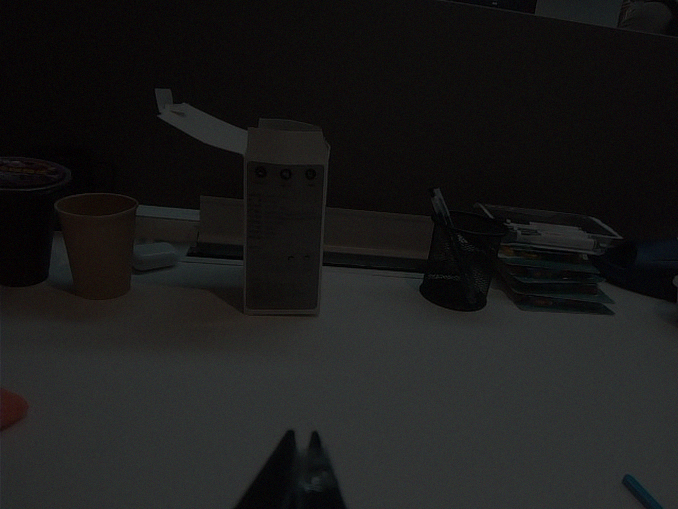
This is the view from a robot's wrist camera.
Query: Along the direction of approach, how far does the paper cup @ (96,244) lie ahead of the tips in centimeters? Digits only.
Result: 34.7
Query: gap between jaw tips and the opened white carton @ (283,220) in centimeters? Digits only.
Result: 38.0
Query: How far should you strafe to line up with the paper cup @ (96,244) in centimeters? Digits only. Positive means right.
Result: -23.7
